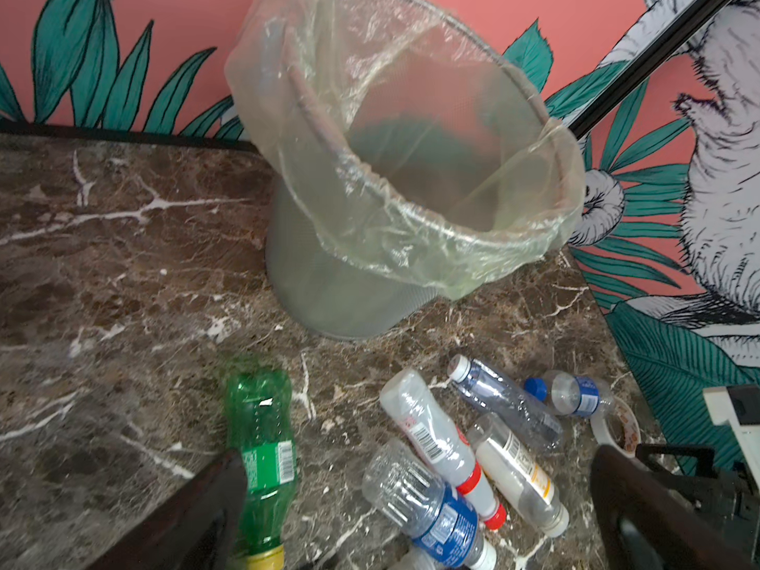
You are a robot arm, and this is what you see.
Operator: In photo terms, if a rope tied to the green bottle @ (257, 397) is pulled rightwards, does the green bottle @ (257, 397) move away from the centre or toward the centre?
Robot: Toward the centre
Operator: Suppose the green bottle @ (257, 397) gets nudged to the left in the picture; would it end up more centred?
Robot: No
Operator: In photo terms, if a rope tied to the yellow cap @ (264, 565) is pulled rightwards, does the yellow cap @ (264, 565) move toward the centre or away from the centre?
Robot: Toward the centre
